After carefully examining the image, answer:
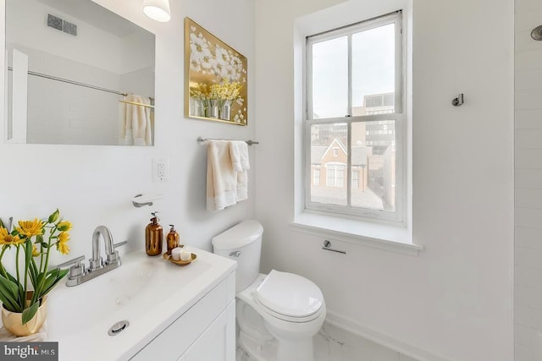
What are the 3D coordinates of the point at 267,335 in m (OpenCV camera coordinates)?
(-0.02, 0.97, 1.35)

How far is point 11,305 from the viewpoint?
0.54 metres

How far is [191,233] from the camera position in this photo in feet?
4.10

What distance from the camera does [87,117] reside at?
804 mm

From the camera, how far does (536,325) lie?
3.25 ft

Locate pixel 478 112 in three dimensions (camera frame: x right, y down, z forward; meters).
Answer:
(1.05, -0.35, 1.09)

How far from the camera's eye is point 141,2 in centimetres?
96

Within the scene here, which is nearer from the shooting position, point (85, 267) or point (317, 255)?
point (85, 267)

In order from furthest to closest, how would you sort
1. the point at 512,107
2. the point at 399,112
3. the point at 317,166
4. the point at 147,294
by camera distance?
1. the point at 317,166
2. the point at 399,112
3. the point at 512,107
4. the point at 147,294

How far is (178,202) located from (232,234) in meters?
0.41

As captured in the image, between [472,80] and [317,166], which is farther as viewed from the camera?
[317,166]

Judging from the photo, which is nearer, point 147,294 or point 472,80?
point 147,294

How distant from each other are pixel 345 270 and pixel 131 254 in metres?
1.28

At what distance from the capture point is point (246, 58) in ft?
5.39

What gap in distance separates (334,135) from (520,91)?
0.97 metres

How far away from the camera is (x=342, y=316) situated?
151 centimetres

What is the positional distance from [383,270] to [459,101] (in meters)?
1.04

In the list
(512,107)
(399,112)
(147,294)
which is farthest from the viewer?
(399,112)

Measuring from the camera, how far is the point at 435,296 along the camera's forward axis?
1228 mm

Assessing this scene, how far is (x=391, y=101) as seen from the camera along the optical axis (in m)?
1.55

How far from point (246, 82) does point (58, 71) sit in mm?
1142

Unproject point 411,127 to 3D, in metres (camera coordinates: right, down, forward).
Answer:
(0.86, -0.33, 1.33)

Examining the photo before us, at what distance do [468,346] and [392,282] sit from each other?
441mm
